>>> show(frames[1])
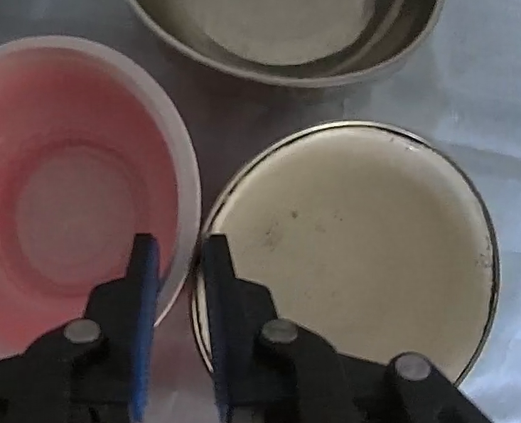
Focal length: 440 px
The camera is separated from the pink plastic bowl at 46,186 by 169 millimetres.
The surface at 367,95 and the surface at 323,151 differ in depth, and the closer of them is the surface at 323,151.
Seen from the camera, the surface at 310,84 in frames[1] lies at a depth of 129 millimetres.
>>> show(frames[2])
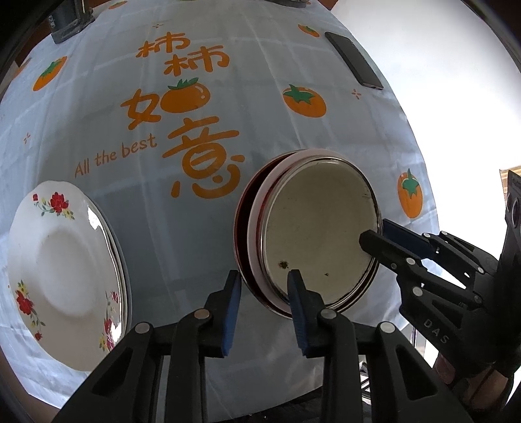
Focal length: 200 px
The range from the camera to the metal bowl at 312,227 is 164 millimetres.
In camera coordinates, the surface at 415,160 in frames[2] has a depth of 281 millimetres.
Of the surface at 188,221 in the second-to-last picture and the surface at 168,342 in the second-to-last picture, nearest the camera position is the surface at 188,221 in the second-to-last picture.
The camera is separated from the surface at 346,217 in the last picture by 157 millimetres.
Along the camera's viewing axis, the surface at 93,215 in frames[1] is 171 millimetres out.
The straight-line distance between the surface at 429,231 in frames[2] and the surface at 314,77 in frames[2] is 336 millimetres.
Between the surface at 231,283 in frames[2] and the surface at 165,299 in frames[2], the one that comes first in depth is the surface at 231,283 in frames[2].
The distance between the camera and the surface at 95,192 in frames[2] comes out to 146 millimetres.
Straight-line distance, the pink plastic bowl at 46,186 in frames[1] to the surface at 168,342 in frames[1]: 83 millimetres.
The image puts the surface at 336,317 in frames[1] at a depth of 151 millimetres.
